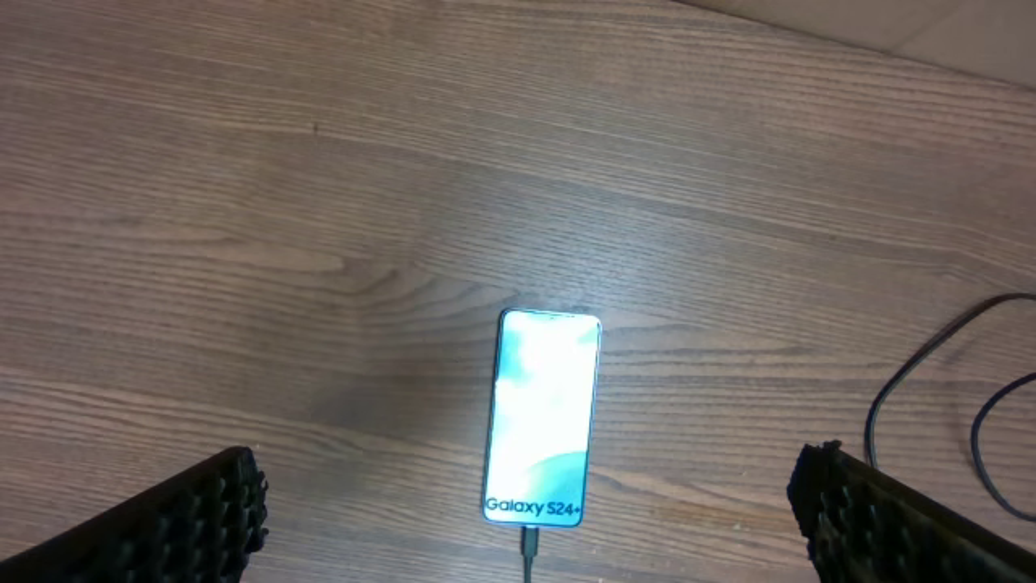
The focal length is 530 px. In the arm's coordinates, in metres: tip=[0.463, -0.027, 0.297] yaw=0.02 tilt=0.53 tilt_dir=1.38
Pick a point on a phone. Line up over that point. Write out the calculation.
Phone: pixel (547, 347)
Spot straight below the gripper: (468, 360)
Error right in the picture ≈ 0.057 m
Error up in the picture ≈ 0.011 m
Picture right, in the arm's axes = (cos(yaw), sin(yaw)) = (cos(0.02), sin(0.02)) = (1.000, 0.020)
Picture up, in the arm's axes = (-sin(yaw), cos(yaw)) = (-0.020, 1.000)
Move = error right * picture right + error up * picture up = 0.057 * (1.000, 0.020) + 0.011 * (-0.020, 1.000) = (0.057, 0.012) m
New position = tip + move = (0.463, -0.027) + (0.057, 0.012) = (0.520, -0.015) m
Length of the move = sqrt(0.057^2 + 0.012^2) = 0.058 m
Lined up before the move (within 0.02 m)? 0.058 >= 0.02, so no
